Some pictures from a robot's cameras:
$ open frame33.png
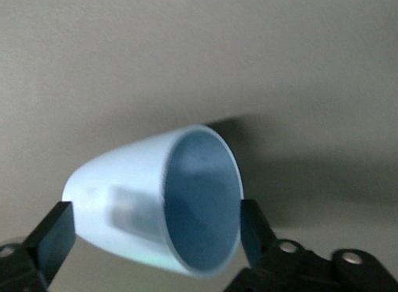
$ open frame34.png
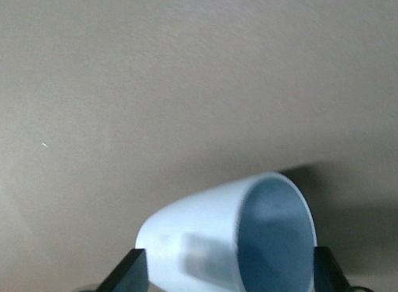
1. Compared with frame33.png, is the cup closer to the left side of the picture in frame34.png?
no
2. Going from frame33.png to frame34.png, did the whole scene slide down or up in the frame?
down
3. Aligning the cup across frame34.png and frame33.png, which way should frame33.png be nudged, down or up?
down
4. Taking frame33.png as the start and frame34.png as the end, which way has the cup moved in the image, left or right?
right
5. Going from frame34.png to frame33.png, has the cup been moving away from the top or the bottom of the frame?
the bottom
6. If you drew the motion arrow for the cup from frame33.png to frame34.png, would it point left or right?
right
